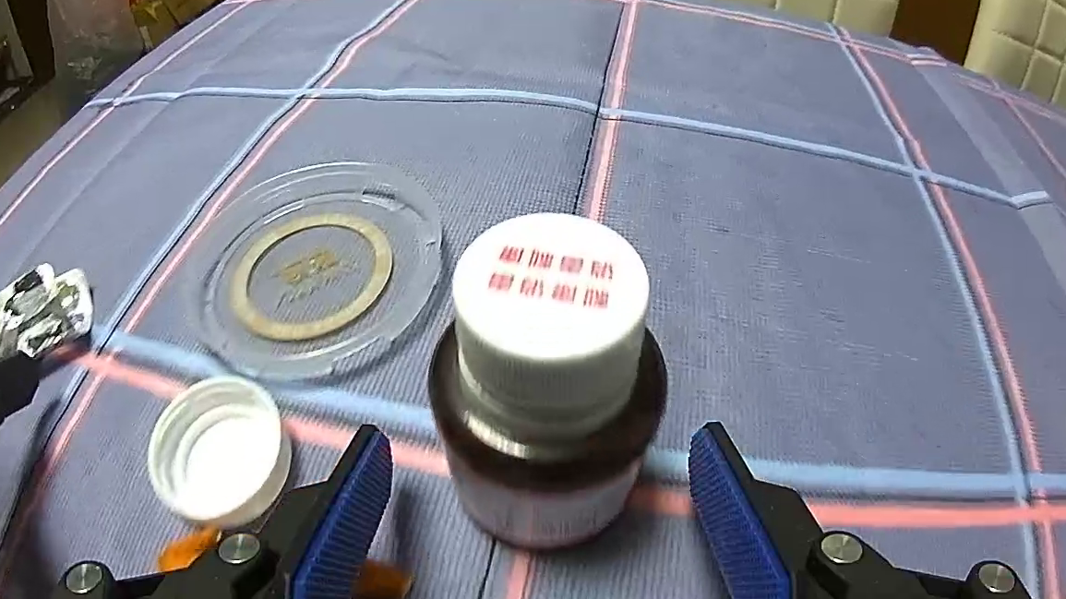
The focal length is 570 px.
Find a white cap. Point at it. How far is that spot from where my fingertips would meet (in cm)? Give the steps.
Where the fingertips would meet: pixel (545, 457), depth ≈ 12.9 cm
White cap: pixel (549, 293), depth ≈ 8.2 cm
Ahead = object depth - fingertip depth = 8.2 - 12.9 = -4.7 cm
Right of the fingertips ≈ 0.0 cm
Down from the fingertips ≈ -3.7 cm
Total distance = sqrt(ahead^2 + right^2 + down^2) = sqrt((-4.7)^2 + 0.0^2 + (-3.7)^2) = 6.0 cm
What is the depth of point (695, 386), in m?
0.152
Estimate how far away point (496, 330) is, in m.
0.079
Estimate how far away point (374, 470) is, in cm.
10.9
